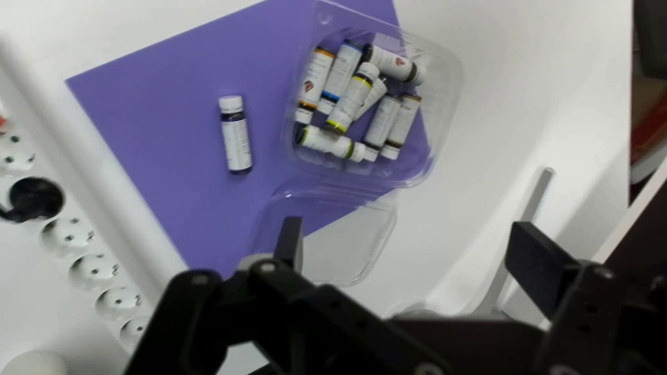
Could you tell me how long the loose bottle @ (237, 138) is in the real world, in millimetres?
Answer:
77 millimetres
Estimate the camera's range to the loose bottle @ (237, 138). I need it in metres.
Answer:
0.382 metres
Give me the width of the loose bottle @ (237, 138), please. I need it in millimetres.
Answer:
26 millimetres
